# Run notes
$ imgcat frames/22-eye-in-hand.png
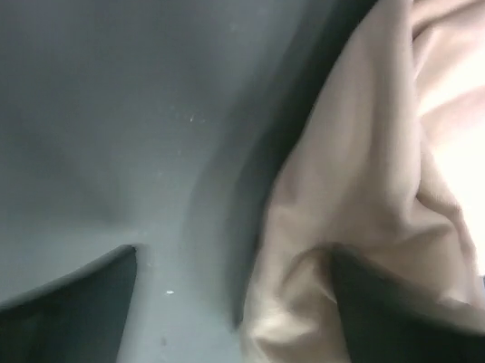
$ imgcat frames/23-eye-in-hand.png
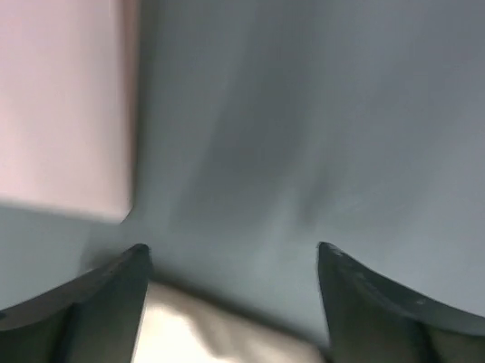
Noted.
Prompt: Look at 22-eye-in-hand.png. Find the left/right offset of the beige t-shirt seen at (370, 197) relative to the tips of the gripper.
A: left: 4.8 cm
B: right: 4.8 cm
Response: B: right: 4.8 cm

